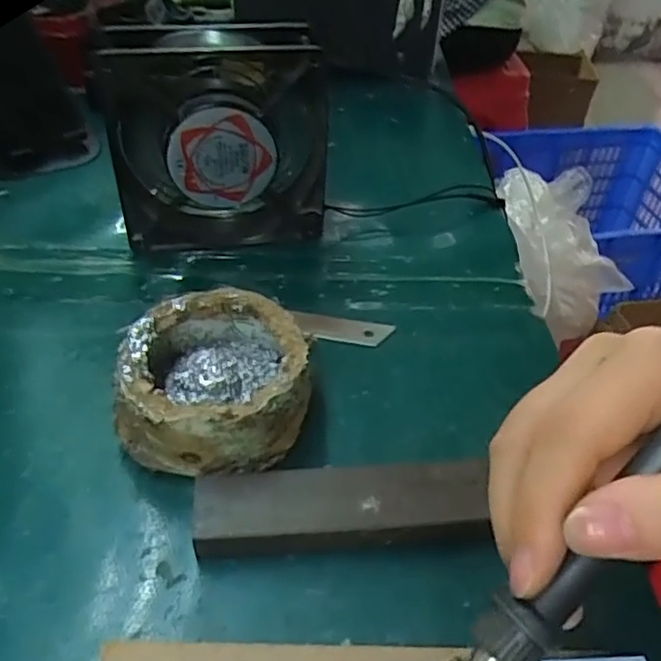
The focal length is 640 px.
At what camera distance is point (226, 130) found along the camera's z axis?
35.0 cm

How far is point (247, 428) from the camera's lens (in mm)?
262

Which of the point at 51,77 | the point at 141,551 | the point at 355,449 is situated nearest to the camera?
the point at 141,551

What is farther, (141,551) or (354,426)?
(354,426)

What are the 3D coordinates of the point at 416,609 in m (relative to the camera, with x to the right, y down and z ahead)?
(0.032, 0.104, 0.239)

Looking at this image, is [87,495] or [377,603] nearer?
[377,603]

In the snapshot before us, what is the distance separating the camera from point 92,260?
383mm

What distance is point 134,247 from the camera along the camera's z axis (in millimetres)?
389

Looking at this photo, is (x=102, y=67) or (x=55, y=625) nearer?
(x=55, y=625)

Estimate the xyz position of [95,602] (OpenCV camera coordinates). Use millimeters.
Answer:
(-86, 100, 234)

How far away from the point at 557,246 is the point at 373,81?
0.333 meters

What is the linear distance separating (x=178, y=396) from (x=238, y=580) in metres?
0.089

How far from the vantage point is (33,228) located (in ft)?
1.327

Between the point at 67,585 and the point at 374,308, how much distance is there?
0.206 metres

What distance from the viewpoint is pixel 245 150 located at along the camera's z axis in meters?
0.362

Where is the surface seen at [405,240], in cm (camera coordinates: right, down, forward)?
(4.9, -5.9, 41.7)

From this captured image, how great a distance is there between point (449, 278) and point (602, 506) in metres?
0.244

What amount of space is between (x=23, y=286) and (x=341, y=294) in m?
0.181

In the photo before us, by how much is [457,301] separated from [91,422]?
0.208 metres

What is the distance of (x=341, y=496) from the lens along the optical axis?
0.256 meters

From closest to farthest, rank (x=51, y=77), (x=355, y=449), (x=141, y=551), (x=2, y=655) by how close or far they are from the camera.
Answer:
1. (x=2, y=655)
2. (x=141, y=551)
3. (x=355, y=449)
4. (x=51, y=77)

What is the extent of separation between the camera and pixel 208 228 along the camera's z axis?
41.2cm

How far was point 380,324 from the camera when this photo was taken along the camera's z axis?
0.353 m
